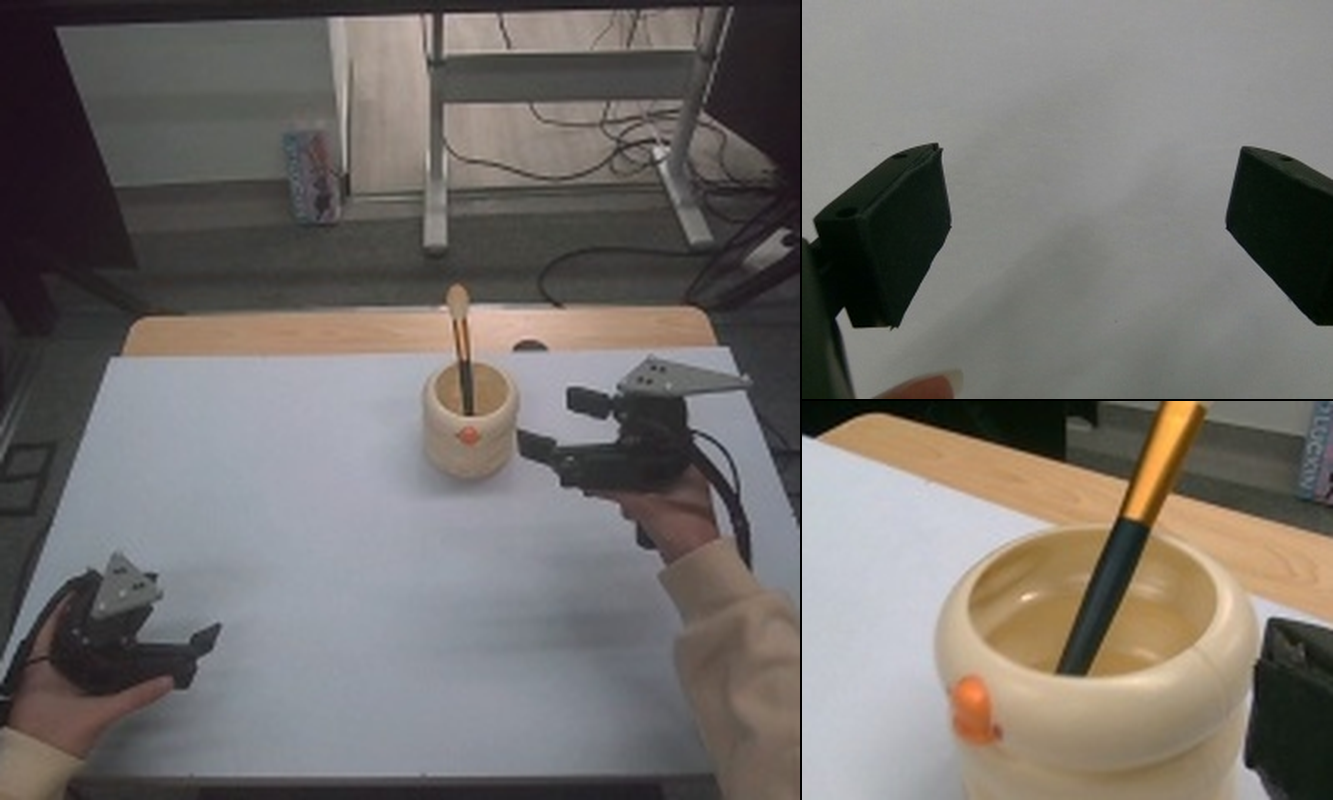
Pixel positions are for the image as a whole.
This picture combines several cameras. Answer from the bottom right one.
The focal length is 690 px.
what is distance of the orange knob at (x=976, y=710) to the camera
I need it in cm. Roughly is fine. Around 20 centimetres
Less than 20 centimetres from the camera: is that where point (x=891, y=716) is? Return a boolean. False
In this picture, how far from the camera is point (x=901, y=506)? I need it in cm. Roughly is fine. Around 48 centimetres
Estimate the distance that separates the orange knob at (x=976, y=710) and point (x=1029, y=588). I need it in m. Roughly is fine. Around 0.07 metres
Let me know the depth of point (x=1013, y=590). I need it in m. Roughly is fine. Around 0.26 metres
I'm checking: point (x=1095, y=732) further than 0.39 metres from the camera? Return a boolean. False
